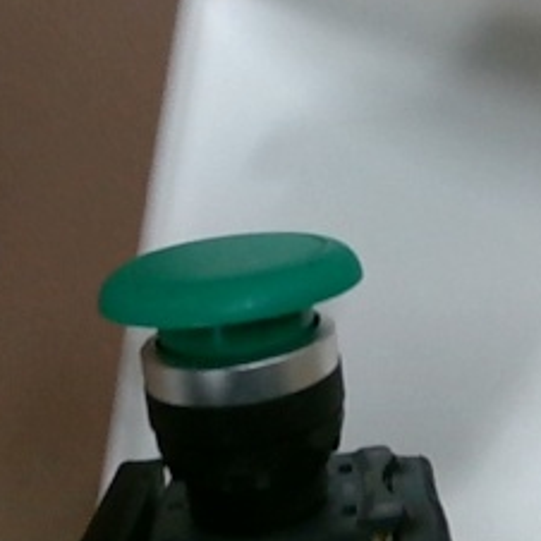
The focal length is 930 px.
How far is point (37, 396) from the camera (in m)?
0.265
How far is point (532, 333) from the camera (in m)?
0.261
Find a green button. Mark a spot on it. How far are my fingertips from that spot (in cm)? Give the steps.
Where the fingertips would meet: pixel (272, 506), depth ≈ 16.4 cm
Green button: pixel (228, 286), depth ≈ 12.8 cm
Forward = object depth - fingertip depth = 12.8 - 16.4 = -3.6 cm
Right of the fingertips ≈ -0.4 cm
Down from the fingertips ≈ -4.4 cm
Distance = √(forward² + right² + down²) = √((-3.6)² + (-0.4)² + (-4.4)²) = 5.7 cm
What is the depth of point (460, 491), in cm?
26.1
